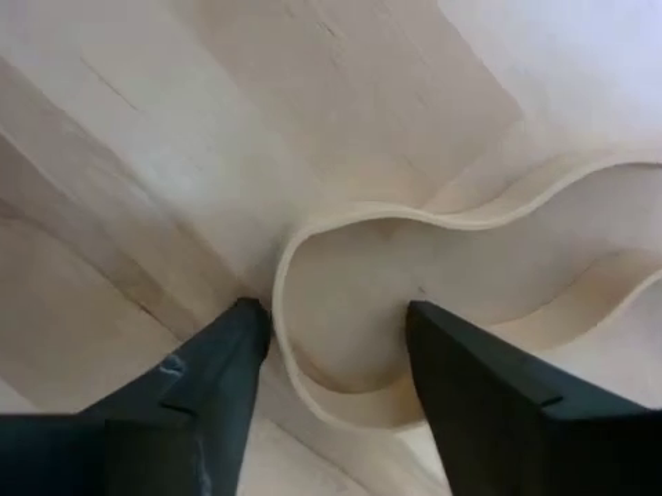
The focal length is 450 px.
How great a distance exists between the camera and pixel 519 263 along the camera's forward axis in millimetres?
104

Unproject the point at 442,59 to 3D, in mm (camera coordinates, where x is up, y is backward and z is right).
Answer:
(39, -94, 23)

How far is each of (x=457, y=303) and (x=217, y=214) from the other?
0.188ft

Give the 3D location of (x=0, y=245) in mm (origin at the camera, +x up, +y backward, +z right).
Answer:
(0, -88, -69)

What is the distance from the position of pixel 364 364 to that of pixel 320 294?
0.020 meters

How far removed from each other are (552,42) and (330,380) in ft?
0.288

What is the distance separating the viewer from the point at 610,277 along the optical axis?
102 millimetres

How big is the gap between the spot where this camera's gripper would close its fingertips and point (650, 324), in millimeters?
74

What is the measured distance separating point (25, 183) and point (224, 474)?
0.068 meters

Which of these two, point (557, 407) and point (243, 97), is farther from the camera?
point (243, 97)

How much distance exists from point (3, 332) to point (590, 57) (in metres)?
0.139

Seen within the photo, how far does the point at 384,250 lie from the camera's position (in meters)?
0.099

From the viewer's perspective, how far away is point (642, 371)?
116mm

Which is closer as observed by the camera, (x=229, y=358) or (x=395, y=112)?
(x=229, y=358)

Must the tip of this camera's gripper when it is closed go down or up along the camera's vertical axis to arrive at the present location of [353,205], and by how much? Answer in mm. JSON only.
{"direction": "up", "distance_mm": 26}

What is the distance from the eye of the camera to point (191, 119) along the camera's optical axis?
0.089 metres

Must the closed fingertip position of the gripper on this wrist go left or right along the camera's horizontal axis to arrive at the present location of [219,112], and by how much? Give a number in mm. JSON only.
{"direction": "left", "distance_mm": 26}

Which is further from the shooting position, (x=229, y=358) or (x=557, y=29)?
(x=557, y=29)

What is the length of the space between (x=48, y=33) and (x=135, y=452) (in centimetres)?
8.2

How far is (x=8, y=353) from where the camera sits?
93mm

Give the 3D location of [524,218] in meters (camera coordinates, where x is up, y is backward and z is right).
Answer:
(0.007, -0.102, 0.043)

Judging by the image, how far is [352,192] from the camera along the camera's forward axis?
9.7 cm

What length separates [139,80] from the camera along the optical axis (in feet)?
0.282

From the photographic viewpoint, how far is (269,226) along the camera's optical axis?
0.313 feet

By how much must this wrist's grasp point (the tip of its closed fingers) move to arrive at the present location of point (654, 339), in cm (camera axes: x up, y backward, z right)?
(-0.5, -0.4, 7.6)
